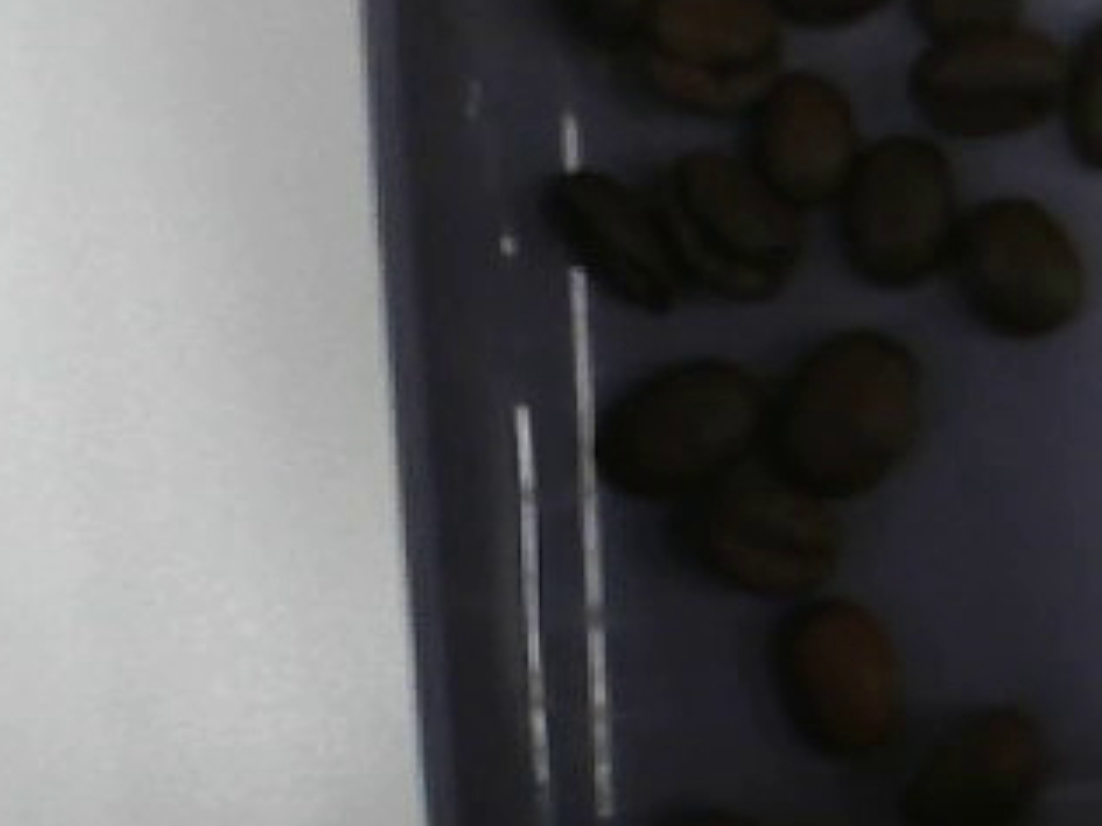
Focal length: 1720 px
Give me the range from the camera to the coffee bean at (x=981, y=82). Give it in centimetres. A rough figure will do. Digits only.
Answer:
15
